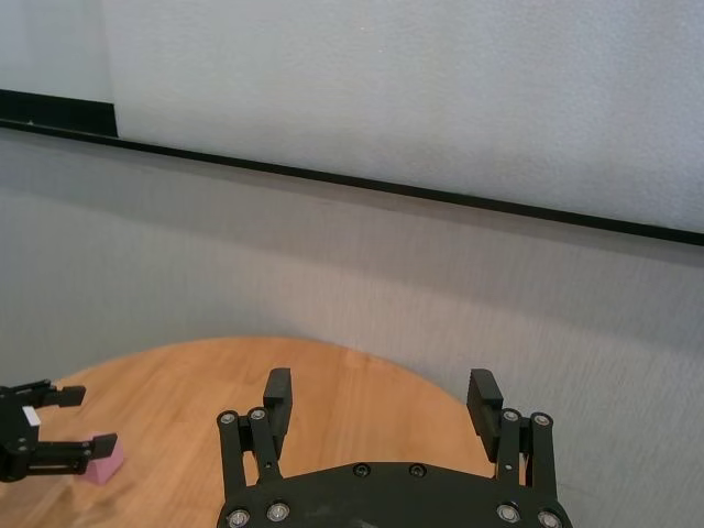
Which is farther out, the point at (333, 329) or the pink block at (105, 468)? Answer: the point at (333, 329)
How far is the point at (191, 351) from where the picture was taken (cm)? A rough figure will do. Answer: 58 centimetres
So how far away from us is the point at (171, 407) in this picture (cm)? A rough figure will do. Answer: 49 centimetres
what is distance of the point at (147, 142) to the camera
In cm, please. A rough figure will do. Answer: 60 centimetres
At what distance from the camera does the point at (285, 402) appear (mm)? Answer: 157 millimetres
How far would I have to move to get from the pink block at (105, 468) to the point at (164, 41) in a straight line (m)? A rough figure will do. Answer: 0.48 metres
